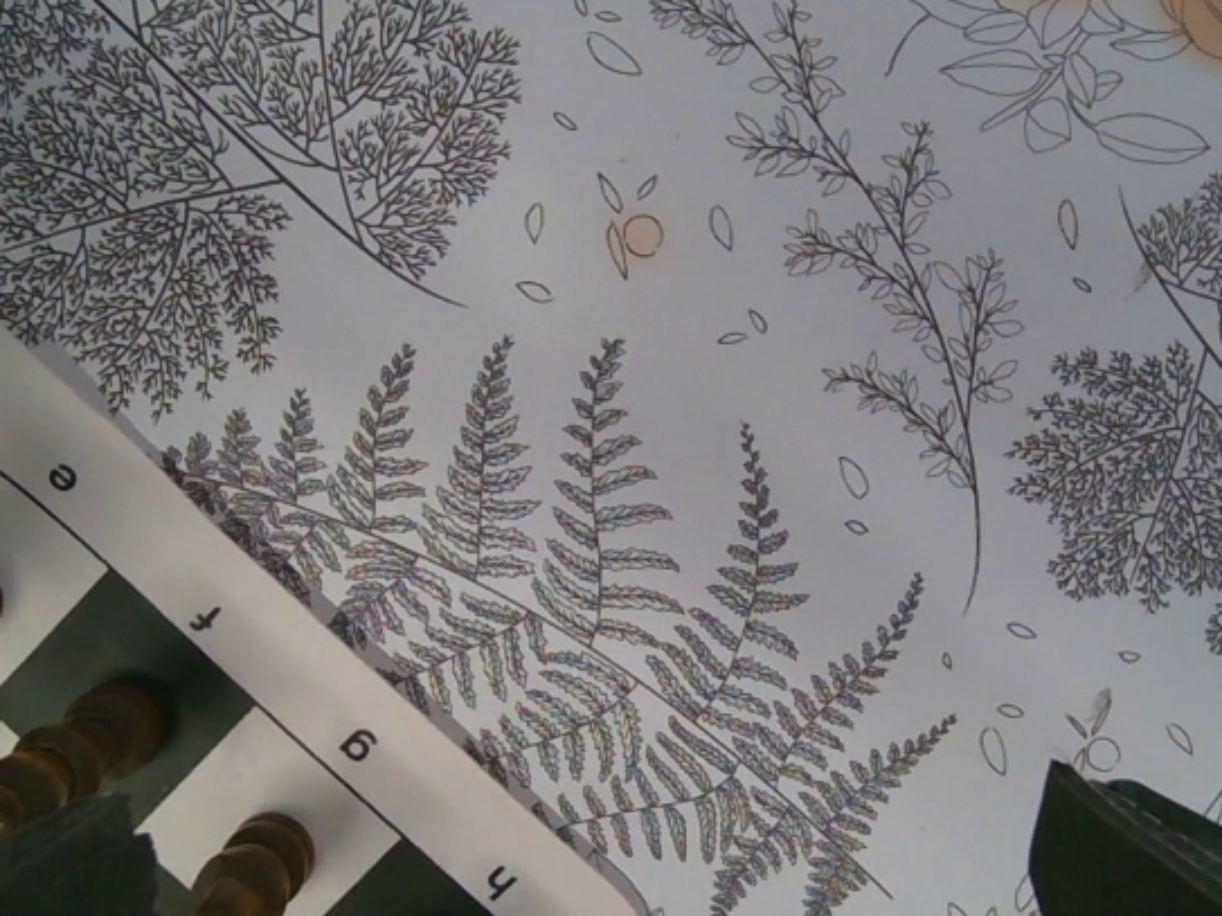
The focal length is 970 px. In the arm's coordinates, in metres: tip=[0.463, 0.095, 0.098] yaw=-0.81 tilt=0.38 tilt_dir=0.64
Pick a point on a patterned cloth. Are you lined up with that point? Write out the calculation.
Patterned cloth: pixel (989, 403)
Spot straight below the gripper: (596, 654)
Error right in the image ≈ 0.072 m
Error up in the image ≈ 0.046 m
Image right, in the arm's axes = (cos(yaw), sin(yaw)) = (cos(-0.81), sin(-0.81)) = (0.689, -0.724)
Image up, in the arm's axes = (-sin(yaw), cos(yaw)) = (0.724, 0.689)
Move = error right × image right + error up × image up = 0.072 × (0.689, -0.724) + 0.046 × (0.724, 0.689) = (0.083, -0.020) m
New position = tip + move = (0.463, 0.095) + (0.083, -0.020) = (0.546, 0.075) m
Distance to move = √(0.083² + (-0.020)²) = 0.085 m
Lined up (within 0.02 m)? 0.085 ≥ 0.02, so no
